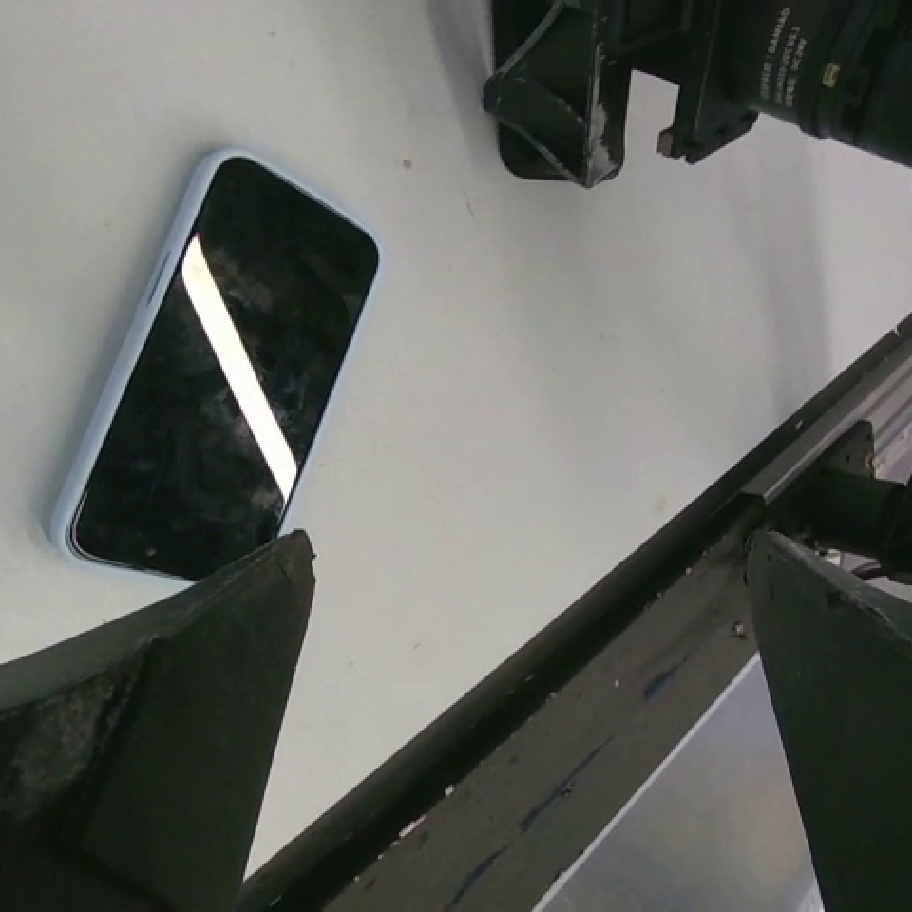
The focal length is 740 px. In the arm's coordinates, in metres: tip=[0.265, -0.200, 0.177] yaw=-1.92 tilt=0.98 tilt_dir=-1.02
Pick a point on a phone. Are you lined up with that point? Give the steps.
Phone: at (209, 417)
Spot straight below the gripper: (229, 456)
Error right in the image ≈ -0.005 m
Error up in the image ≈ 0.015 m
Image right, in the arm's axes = (cos(yaw), sin(yaw)) = (cos(-1.92), sin(-1.92)) = (-0.342, -0.940)
Image up, in the arm's axes = (-sin(yaw), cos(yaw)) = (0.940, -0.342)
Move = error right × image right + error up × image up = -0.005 × (-0.342, -0.940) + 0.015 × (0.940, -0.342) = (0.016, 0.000) m
Goal = tip + move = (0.265, -0.200) + (0.016, 0.000) = (0.281, -0.200) m
Distance to move = √(0.016² + 0.000²) = 0.016 m
Lined up (within 0.02 m)? 0.016 < 0.02, so yes
